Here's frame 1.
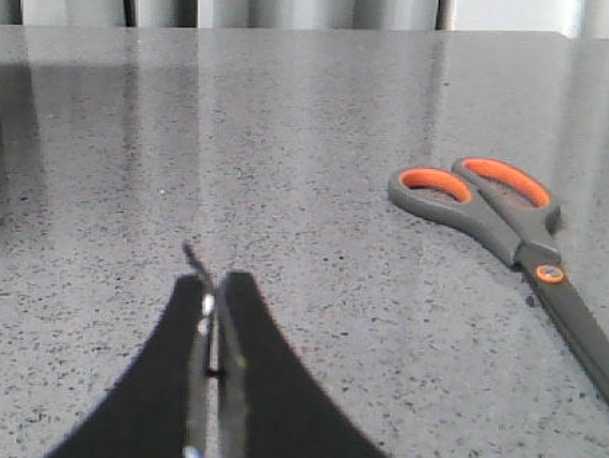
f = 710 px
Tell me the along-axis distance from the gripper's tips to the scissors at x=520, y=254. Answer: 0.175m.
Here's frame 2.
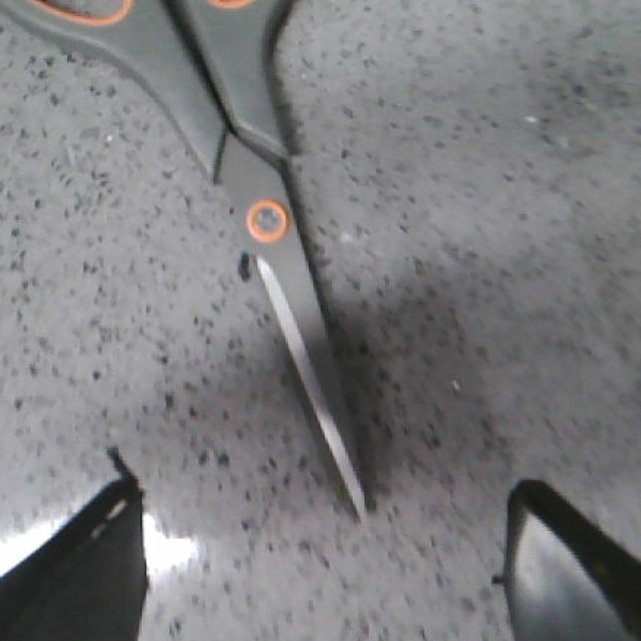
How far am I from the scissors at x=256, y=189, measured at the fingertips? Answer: 0.104m.
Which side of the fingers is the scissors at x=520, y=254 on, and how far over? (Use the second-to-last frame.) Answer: 0.134m right.
